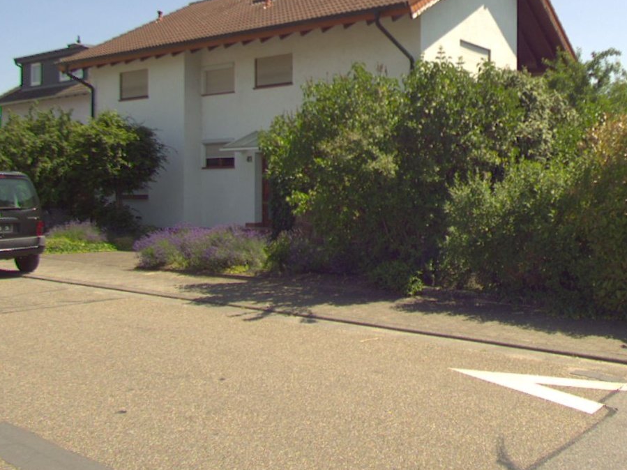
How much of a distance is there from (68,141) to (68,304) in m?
10.5

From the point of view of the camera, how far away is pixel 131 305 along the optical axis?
33.6 ft

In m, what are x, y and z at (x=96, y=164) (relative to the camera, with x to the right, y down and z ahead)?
(-5.57, -1.82, 19.20)

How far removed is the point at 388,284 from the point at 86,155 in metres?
11.7

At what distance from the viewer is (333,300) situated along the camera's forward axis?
1004cm

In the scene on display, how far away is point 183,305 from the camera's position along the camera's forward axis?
10144 mm

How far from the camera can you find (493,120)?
10.3 metres

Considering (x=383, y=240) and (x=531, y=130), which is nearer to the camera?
(x=531, y=130)

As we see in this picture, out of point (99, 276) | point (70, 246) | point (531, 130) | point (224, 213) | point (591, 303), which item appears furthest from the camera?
point (224, 213)

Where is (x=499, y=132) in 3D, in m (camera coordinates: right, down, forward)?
(2.80, -1.49, 10.14)

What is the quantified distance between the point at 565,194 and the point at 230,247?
652 cm

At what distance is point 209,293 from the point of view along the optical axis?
11.1 m

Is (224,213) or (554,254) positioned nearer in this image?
(554,254)

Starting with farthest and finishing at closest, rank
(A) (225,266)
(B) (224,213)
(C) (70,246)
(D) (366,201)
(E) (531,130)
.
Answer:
1. (B) (224,213)
2. (C) (70,246)
3. (A) (225,266)
4. (E) (531,130)
5. (D) (366,201)

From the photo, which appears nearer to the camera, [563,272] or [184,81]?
[563,272]

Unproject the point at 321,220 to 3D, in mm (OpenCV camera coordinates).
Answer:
(170, -264, 13327)

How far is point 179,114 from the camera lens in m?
21.0

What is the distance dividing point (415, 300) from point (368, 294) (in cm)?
76

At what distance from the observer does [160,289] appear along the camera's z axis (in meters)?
11.7

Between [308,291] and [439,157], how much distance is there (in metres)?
2.81

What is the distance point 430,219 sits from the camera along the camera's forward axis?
987 cm

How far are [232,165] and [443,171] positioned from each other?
12070 mm

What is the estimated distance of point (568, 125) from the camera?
12.6 meters
